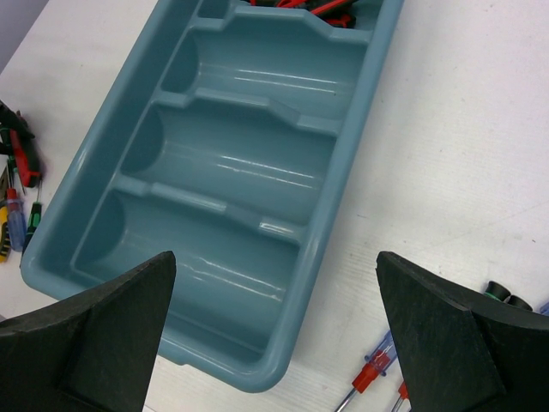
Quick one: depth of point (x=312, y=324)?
About 34.1 centimeters from the camera.
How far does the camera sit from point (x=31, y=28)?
Looks like 63.4 centimeters.
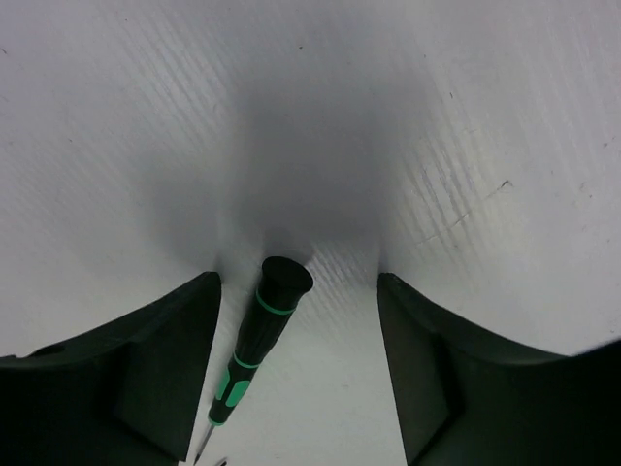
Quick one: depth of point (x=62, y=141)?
About 12.7 centimeters from the camera.
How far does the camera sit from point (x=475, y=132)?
Looks like 12.2 centimeters.
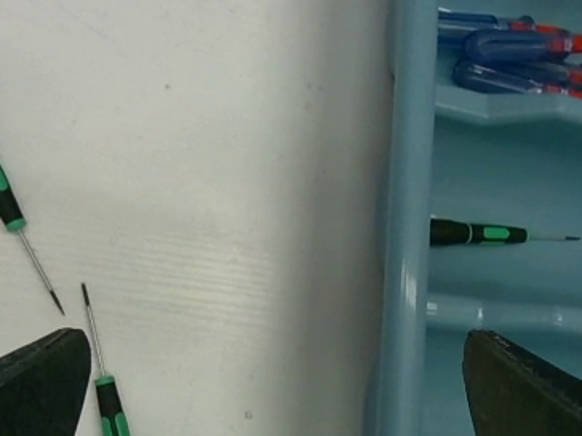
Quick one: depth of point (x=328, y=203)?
About 37.3 centimeters from the camera.
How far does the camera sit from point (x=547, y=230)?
Looks like 41.1 centimeters.
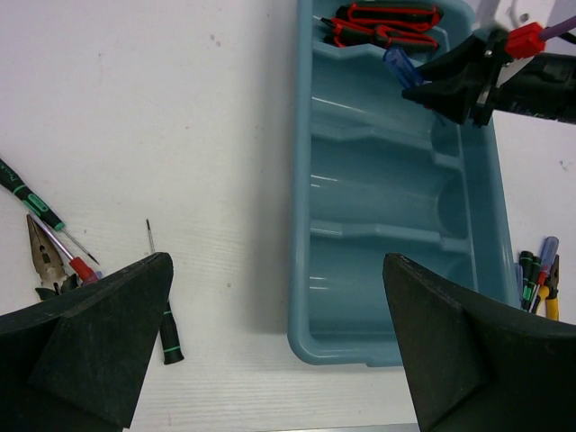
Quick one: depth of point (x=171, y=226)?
About 37.4 centimeters from the camera.
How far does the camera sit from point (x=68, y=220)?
Looks like 33.8 centimeters.
